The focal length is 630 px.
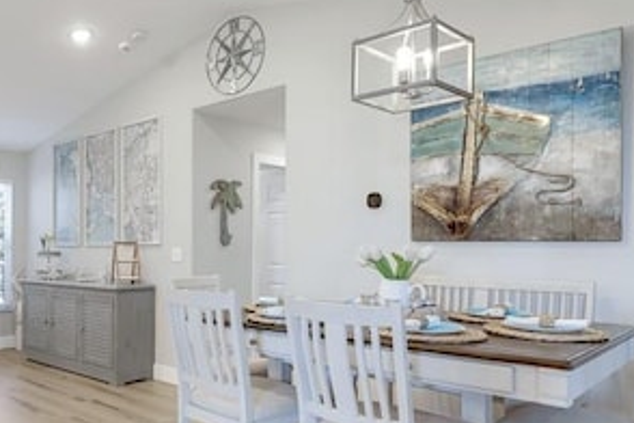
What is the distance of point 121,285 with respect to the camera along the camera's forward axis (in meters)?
5.02

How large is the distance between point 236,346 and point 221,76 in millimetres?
3053

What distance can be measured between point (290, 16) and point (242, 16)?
0.44 m

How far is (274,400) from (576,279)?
174cm

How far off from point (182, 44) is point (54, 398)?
9.83 ft

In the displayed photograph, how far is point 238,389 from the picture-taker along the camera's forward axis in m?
2.31

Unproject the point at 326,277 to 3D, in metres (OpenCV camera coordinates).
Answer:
(0.03, 0.43, 4.18)

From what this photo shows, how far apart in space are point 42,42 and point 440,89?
324cm

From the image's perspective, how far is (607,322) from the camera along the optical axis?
3.34 m

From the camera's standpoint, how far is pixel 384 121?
4.02 metres

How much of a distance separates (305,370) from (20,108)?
4568mm

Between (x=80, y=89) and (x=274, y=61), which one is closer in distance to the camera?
(x=274, y=61)

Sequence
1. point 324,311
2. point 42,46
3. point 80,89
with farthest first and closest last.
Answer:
1. point 80,89
2. point 42,46
3. point 324,311

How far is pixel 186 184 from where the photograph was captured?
5023 mm

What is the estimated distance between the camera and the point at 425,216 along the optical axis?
12.6ft

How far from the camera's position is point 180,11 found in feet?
14.8

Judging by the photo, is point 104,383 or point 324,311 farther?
point 104,383

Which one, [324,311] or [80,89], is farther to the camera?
[80,89]

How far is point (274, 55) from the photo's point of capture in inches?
179

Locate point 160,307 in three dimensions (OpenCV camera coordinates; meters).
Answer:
(-1.37, 0.84, 5.29)

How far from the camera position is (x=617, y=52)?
3376 millimetres

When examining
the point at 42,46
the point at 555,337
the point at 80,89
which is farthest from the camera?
the point at 80,89

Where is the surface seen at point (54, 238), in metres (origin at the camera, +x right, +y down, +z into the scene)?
(-2.75, 0.28, 6.17)
